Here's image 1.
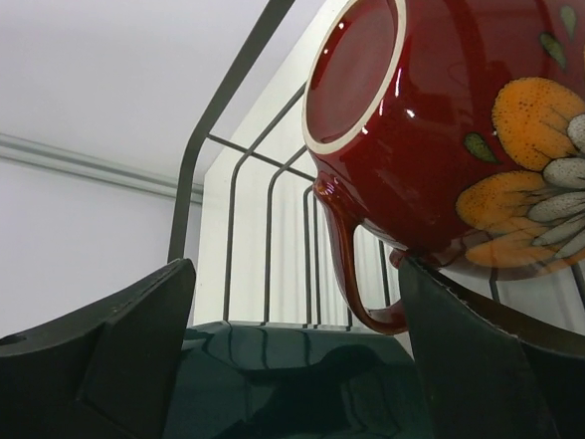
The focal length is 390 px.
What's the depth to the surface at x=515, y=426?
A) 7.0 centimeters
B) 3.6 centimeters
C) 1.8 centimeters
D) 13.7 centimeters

A)

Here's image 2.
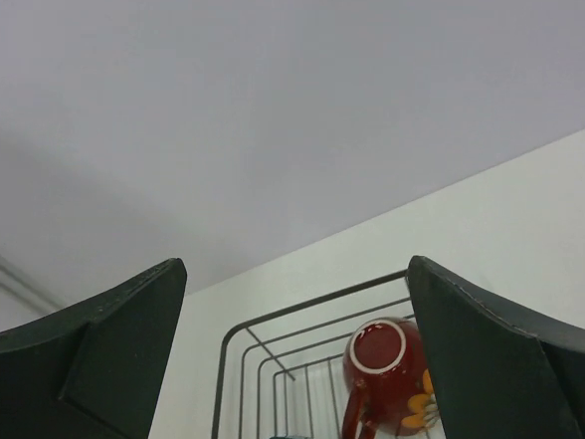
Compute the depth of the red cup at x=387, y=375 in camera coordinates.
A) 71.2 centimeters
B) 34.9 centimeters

B)

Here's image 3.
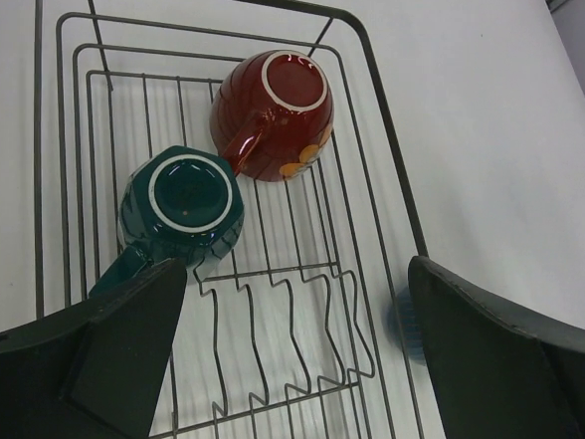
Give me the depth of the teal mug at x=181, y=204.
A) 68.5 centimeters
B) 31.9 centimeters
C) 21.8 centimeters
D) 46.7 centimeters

C)

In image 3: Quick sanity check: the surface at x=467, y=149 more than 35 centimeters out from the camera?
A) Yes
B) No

A)

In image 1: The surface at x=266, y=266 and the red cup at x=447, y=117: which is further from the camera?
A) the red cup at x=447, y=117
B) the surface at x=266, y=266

B)

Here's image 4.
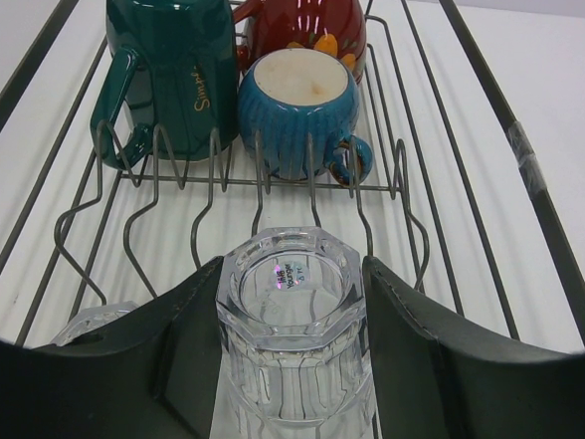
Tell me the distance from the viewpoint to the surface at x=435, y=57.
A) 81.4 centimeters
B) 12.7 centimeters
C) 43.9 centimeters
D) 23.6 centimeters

C)

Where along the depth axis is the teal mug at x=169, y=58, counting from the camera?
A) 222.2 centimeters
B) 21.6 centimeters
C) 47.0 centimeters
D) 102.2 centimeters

B)

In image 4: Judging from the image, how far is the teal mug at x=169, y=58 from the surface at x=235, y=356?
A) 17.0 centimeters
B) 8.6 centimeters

A)

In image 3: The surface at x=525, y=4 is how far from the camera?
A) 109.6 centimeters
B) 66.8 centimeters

B)

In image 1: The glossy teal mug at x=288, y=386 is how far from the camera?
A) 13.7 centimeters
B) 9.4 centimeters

A)

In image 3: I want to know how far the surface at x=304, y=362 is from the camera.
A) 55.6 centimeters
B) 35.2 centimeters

B)

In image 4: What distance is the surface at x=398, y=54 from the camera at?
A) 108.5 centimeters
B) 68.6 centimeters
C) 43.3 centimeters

C)

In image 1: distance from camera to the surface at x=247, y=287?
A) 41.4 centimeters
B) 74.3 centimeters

A)

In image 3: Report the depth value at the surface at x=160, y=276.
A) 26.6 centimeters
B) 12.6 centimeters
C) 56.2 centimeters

B)

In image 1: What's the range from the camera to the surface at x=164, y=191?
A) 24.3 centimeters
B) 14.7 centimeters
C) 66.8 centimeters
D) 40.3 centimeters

C)

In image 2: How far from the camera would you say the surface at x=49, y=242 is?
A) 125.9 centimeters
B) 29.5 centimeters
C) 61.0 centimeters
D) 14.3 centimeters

C)

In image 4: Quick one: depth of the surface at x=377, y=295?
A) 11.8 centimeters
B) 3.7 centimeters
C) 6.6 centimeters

A)

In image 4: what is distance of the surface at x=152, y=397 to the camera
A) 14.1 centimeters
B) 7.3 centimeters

B)

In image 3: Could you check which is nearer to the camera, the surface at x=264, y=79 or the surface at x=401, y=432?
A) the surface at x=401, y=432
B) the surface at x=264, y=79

B)

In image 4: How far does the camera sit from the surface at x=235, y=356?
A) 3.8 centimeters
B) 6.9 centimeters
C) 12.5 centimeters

C)

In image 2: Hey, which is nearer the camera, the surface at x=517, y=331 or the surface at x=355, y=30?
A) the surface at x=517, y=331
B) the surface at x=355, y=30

A)

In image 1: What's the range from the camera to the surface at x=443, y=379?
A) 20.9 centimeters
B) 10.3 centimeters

B)

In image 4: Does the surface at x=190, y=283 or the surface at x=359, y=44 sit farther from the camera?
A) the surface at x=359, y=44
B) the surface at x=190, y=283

A)

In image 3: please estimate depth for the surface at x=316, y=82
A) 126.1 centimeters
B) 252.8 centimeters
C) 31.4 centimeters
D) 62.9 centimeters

C)

